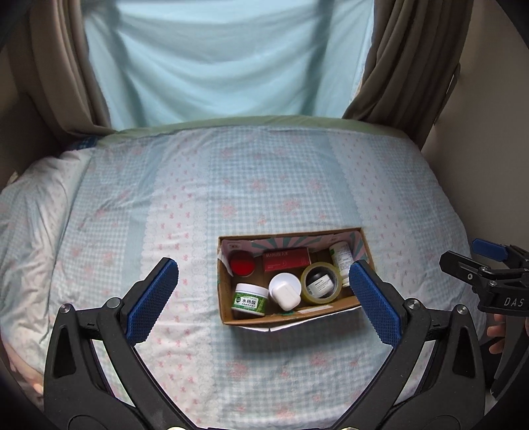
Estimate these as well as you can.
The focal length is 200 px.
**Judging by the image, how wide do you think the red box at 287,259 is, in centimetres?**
4.6 centimetres

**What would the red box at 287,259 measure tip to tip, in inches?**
I'd put the red box at 287,259 at 4.2 inches.

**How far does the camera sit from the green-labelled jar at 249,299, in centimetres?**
Somewhere near 35.7 centimetres.

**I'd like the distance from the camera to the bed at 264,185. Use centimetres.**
Its depth is about 58.9 centimetres.

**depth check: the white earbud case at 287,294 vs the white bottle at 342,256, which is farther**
It would be the white bottle.

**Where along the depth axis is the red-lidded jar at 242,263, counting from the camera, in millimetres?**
About 428 millimetres from the camera.

